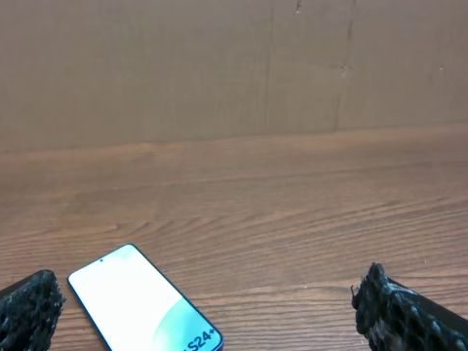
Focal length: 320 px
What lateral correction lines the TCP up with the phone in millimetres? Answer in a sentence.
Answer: Measured sideways from the fingers, the position of the phone is 58 millimeters to the left.
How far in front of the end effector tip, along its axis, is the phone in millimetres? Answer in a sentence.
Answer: For the fingertips to be even with the phone, the arm must advance 118 millimeters.
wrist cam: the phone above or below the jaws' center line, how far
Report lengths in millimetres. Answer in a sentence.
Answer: The up/down move of the end effector in its own frame that lines it up with the phone is 155 millimeters down.
